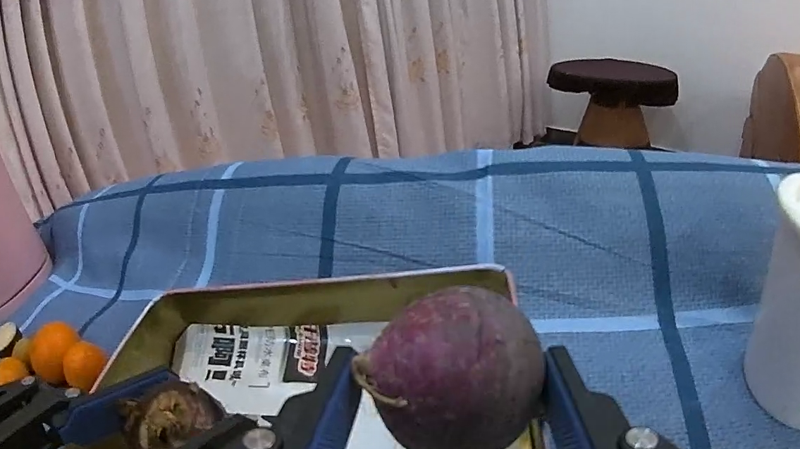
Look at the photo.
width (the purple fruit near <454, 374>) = 4 centimetres.
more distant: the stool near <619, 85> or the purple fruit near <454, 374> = The stool.
